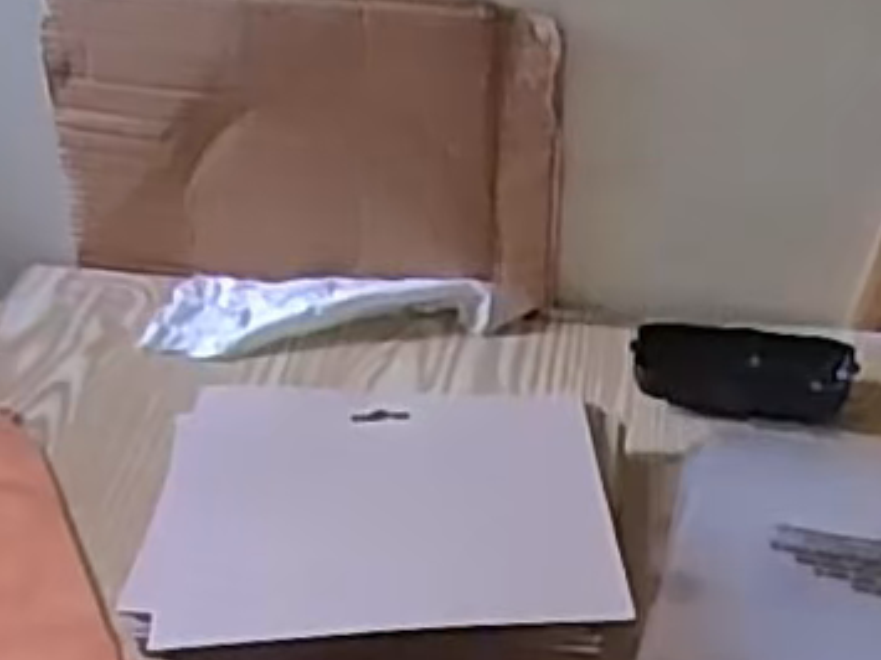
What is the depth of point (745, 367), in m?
0.773
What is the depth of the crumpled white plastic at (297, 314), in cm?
83.7
